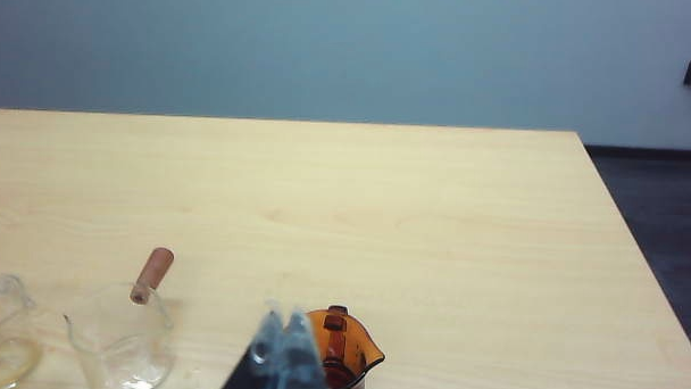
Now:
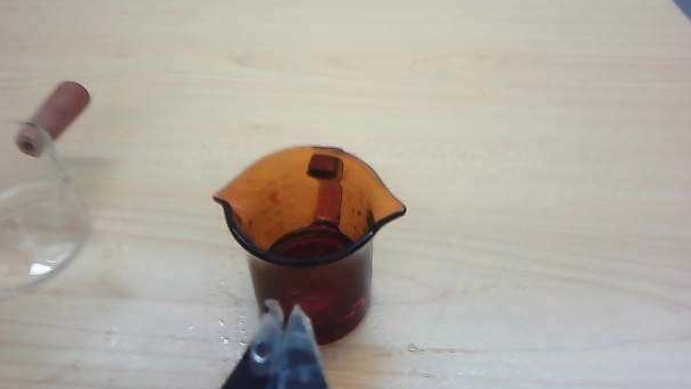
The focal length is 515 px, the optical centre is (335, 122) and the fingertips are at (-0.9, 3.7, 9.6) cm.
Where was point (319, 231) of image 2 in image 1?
[330, 364]
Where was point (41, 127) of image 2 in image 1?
[149, 285]
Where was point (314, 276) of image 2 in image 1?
out of view
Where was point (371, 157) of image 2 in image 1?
[366, 303]
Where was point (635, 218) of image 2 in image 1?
[544, 356]
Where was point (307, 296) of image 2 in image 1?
out of view
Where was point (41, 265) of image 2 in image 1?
[145, 383]
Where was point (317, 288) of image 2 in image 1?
out of view
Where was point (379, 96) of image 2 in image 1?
[372, 250]
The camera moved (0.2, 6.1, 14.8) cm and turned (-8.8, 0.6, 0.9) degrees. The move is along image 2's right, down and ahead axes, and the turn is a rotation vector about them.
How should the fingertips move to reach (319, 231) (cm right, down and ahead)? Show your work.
In image 1: (330, 364)
Lens distortion: too large to triangulate
Depth by eye ≈ 23.6 cm
Right of the camera = (x − centre x) × depth / focal length = (319 − 335) × 23.6 / 515 = -0.7 cm
Down from the camera = (y − centre y) × depth / focal length = (231 − 122) × 23.6 / 515 = 5.0 cm
Offset = (right, down, depth) − fingertips = (-0.7, 5.0, 23.6) − (-0.9, 3.7, 9.6) = (0.2, 1.3, 14.0) cm
If I closed now, would that point be between the fingertips? no
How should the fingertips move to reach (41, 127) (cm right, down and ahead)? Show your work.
In image 1: (149, 285)
Lens distortion: small
Corrected for the turn = (149, 285) rotated by (8.8, -0.6, -0.9) degrees = (152, 205)
Disparity in x = 152 − 41 = 111 px
Pixels from centre = 152 − 335 = -183 px
Depth = (focal length × move right − pixels from centre × move ahead) / disparity = (515 × 0.2 − (-183) × 14.8) / 111 = (103 − (-2708.4)) / 111 = 2811.4 / 111 = 25.3 cm
Right of the camera ≈ -14.3 cm
Down from the camera ≈ 0.3 cm
Offset = (right, down, depth) − fingertips = (-14.3, 0.3, 25.3) − (-0.9, 3.7, 9.6) = (-13.4, -3.4, 15.7) cm
If I closed now, would that point be between the fingertips? no
